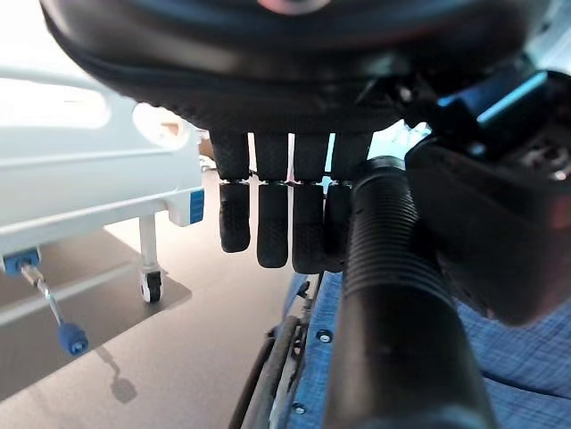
Query: Please verify whether the lens is less than 130 millimetres from the spot at pixel x=284, y=119. (yes/no)
Result: Yes
Query: In this photo, does the spot at pixel x=415, y=193 lie less than 110 millimetres from the point the shot was taken from? (yes/no)
Result: Yes
Query: From this vantage point, how far off is the spot at pixel x=219, y=33? A rough figure will do. Write numbers in words.
Result: Forty-nine millimetres
Query: What's the length of the vector from the spot at pixel x=219, y=33 to the spot at pixel x=343, y=416? A rough figure will do. Write numbers in words.
Result: Seventy-one millimetres
Query: How far are the spot at pixel x=549, y=214 and the spot at pixel x=415, y=193 from each other? A rough figure will do. Write numbers in words.
Result: Twenty-five millimetres
Query: The spot at pixel x=410, y=170 — depth? A rough figure will do. Write numbers in words.
Result: Sixty-five millimetres
Query: If I drew a straight line from the spot at pixel x=410, y=170 to the spot at pixel x=284, y=119, how long would it be? A rough figure will do. Write numbers in words.
Result: Thirty-six millimetres
Query: What's the camera's distance to the spot at pixel x=187, y=89? A rough figure will do. Write numbers in words.
Result: Sixty-one millimetres
